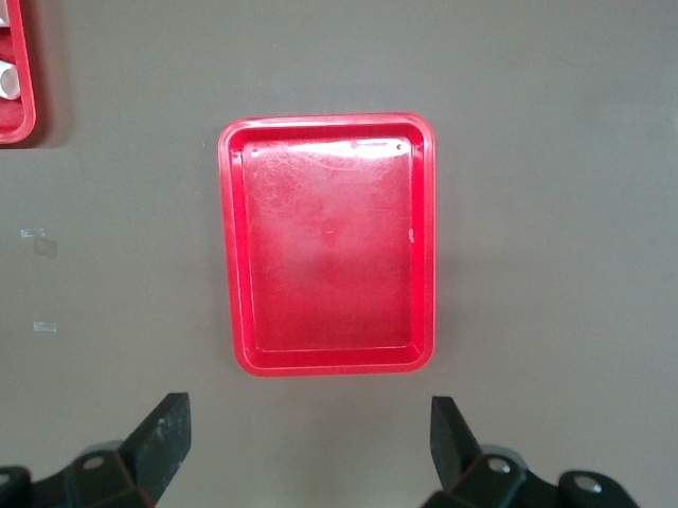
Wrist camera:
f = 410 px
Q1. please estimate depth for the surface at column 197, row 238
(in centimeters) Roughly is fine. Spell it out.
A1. fifty-five centimetres

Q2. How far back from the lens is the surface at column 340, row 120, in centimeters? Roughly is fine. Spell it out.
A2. fifty centimetres

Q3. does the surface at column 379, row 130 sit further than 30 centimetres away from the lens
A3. yes

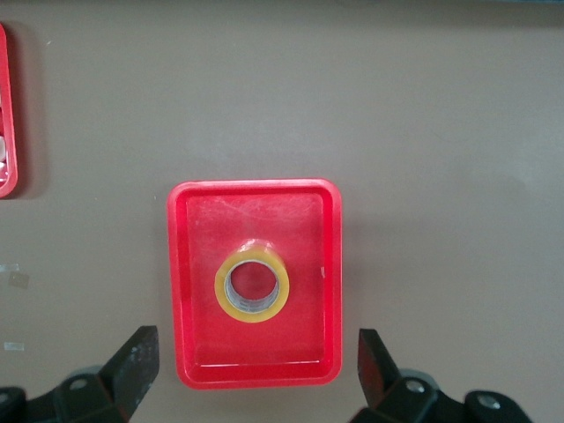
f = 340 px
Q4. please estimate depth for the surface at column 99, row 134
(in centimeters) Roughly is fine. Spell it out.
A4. fifty-three centimetres

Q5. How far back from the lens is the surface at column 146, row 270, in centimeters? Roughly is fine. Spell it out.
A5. fifty-five centimetres

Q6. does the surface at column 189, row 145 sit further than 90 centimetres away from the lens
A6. no

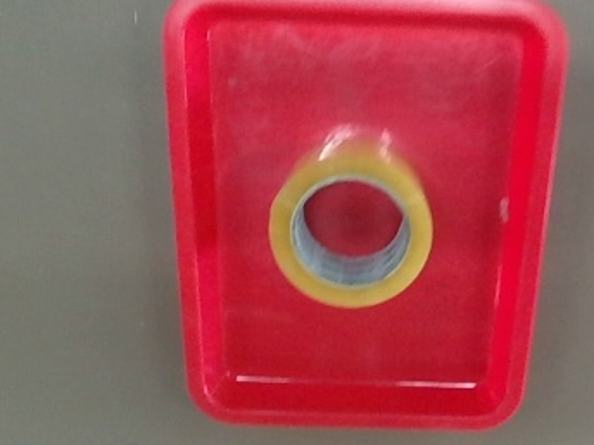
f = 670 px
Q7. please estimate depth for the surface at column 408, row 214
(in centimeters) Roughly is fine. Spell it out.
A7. forty-five centimetres

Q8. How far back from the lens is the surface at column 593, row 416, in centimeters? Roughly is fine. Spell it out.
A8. fifty-four centimetres

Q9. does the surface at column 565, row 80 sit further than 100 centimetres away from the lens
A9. no

